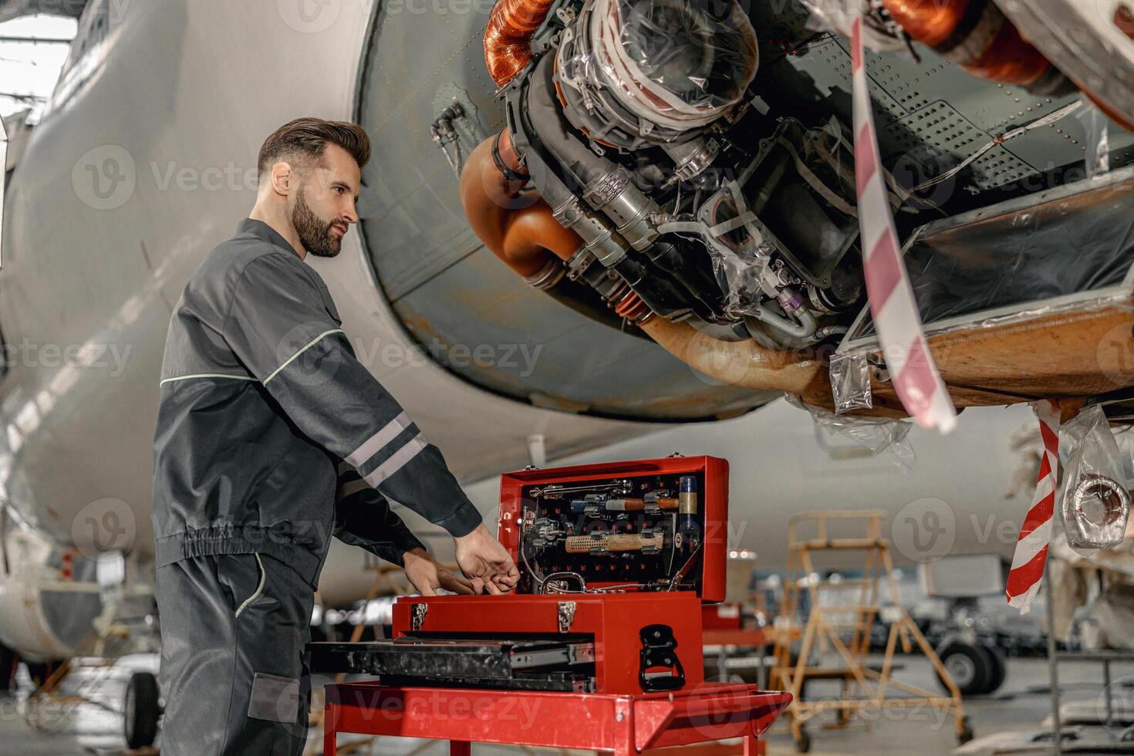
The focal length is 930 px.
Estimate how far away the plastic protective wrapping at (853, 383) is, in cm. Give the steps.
Edge pixels: (849, 354), (849, 412)
Real span ≈ 12.2 cm
Span in the image = 412 - 354 = 58 px
Distance = focal length · real span / span in the image = 930 · 12.2 / 58 = 195.6 cm
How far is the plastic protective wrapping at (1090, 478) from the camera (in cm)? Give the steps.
Edge pixels: (1094, 404), (1094, 550)
Real span ≈ 31.2 cm
Span in the image = 550 - 404 = 146 px
Distance = focal length · real span / span in the image = 930 · 31.2 / 146 = 198.7 cm
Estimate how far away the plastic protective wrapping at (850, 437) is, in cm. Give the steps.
Edge pixels: (785, 400), (912, 426)
Real span ≈ 33.6 cm
Span in the image = √((912 - 785)² + (426 - 400)²) = 130 px
Distance = focal length · real span / span in the image = 930 · 33.6 / 130 = 240.4 cm
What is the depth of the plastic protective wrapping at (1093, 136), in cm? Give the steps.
Edge pixels: (1082, 95), (1095, 176)
Real span ≈ 15.0 cm
Span in the image = √((1095 - 1082)² + (176 - 95)²) = 82 px
Distance = focal length · real span / span in the image = 930 · 15.0 / 82 = 170.1 cm
